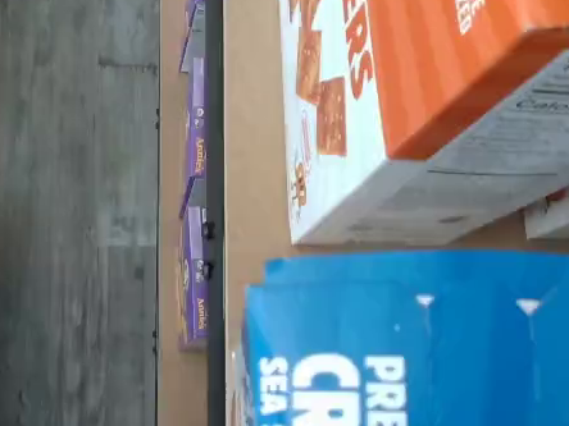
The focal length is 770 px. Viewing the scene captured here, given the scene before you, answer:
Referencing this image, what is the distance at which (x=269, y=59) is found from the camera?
365 mm

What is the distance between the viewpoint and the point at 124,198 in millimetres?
1067

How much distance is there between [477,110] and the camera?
18.5 cm

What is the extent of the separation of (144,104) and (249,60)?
771 millimetres

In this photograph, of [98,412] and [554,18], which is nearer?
[554,18]

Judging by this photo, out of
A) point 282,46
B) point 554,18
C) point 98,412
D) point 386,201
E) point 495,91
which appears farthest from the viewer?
point 98,412

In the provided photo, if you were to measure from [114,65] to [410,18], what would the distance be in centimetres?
96.7

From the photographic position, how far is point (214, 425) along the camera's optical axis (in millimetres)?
355

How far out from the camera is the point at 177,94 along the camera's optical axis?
1.052 m

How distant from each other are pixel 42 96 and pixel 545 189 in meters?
0.937

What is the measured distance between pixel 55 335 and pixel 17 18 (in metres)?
0.455

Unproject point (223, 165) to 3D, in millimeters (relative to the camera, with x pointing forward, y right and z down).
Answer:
(365, -29, -22)

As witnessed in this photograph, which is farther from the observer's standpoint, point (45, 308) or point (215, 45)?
point (45, 308)

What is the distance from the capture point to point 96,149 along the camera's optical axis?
107.6 centimetres

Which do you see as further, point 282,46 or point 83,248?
point 83,248

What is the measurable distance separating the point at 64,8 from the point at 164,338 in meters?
0.508

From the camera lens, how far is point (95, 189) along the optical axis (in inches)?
41.80

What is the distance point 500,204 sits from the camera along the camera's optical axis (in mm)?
276

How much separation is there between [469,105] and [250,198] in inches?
6.96

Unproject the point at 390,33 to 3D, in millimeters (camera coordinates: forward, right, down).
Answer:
(214, 29, -49)

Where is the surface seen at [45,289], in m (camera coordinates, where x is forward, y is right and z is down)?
(1.015, -0.317, 0.102)

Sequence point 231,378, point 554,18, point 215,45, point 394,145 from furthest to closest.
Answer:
point 215,45
point 231,378
point 394,145
point 554,18

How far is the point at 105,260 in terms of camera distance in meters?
1.041
